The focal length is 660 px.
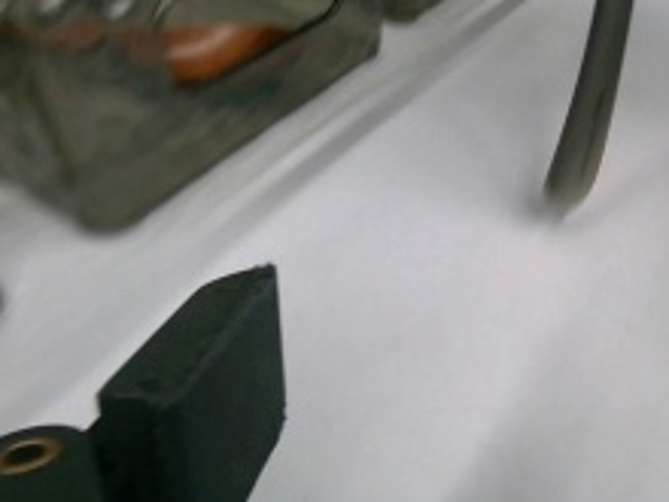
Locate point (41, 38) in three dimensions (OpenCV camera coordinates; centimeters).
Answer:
(-6.6, -4.9, 16.4)

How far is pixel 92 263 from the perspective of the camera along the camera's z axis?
0.204 metres

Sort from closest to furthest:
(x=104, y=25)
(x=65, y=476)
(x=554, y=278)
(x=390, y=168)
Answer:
(x=65, y=476)
(x=104, y=25)
(x=554, y=278)
(x=390, y=168)

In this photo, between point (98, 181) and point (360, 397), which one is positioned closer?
point (360, 397)

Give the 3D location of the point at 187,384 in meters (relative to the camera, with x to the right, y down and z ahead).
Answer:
(-0.015, 0.014, 0.070)

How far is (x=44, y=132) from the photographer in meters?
0.186

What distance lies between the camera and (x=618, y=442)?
0.157 metres

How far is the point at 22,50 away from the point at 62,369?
7.8 centimetres

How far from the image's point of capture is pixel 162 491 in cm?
6.9

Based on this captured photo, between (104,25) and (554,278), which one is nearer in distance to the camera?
(104,25)

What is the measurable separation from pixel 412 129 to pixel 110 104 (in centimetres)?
10.9

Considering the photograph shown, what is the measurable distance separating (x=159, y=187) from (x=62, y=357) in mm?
60

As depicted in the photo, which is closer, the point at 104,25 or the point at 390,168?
the point at 104,25

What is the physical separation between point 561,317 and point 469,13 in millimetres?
191

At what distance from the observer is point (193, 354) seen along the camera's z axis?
0.076 meters

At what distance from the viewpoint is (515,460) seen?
156 millimetres

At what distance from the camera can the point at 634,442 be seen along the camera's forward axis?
157 millimetres

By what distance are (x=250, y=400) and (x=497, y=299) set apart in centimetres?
11.9

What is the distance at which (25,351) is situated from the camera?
18.3cm

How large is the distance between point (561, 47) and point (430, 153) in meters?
0.109

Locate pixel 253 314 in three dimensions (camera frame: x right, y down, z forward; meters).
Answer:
(-0.010, 0.008, 0.089)

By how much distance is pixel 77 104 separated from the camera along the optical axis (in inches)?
7.09

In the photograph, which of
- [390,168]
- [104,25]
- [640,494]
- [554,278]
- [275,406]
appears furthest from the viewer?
[390,168]
